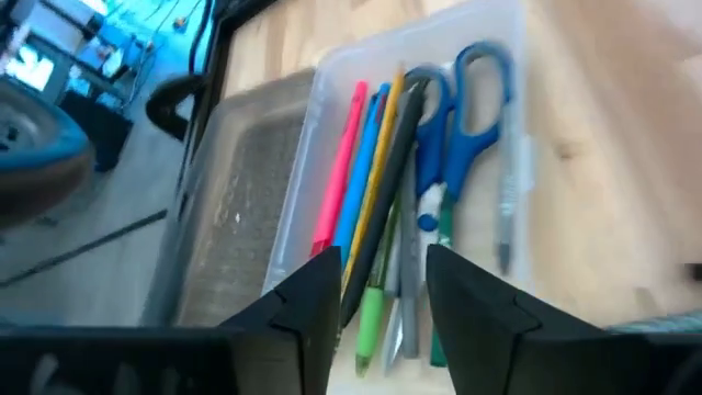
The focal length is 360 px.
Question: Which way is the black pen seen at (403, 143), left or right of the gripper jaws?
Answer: Right

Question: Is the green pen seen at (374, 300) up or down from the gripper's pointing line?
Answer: Down

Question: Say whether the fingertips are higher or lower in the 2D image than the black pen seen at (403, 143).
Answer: Lower

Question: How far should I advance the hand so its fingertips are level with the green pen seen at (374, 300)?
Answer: Approx. 5.9 cm

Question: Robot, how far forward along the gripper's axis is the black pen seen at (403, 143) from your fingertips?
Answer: Approx. 10.7 cm

